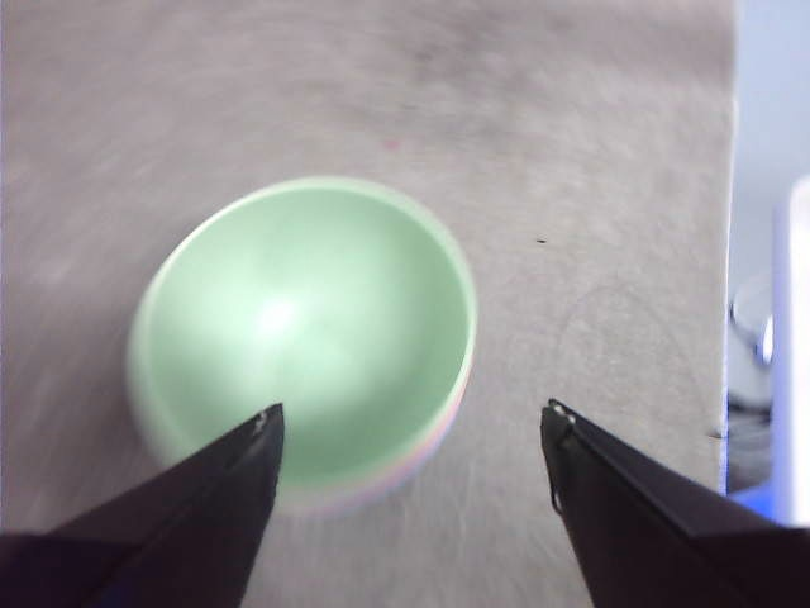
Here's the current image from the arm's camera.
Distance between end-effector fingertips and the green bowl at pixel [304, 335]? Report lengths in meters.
0.194 m
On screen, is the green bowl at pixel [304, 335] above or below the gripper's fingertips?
above
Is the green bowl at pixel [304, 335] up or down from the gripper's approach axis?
down
